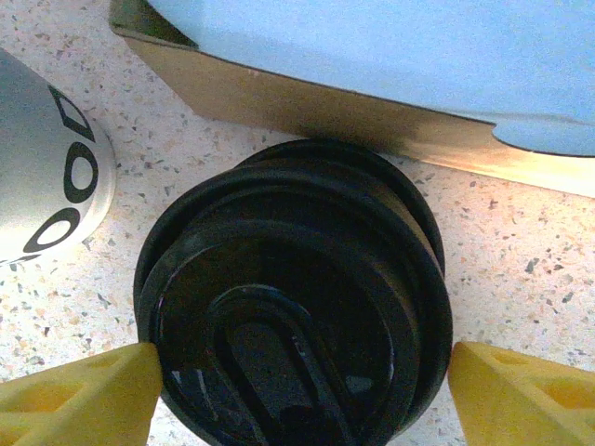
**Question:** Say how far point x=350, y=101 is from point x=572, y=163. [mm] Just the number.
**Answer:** 59

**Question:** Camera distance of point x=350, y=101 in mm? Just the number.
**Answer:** 82

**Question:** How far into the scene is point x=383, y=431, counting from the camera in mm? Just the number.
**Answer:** 82

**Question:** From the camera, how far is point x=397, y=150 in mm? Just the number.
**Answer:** 119

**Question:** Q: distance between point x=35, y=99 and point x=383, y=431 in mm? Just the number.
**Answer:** 126

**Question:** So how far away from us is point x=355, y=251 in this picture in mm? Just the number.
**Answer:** 78

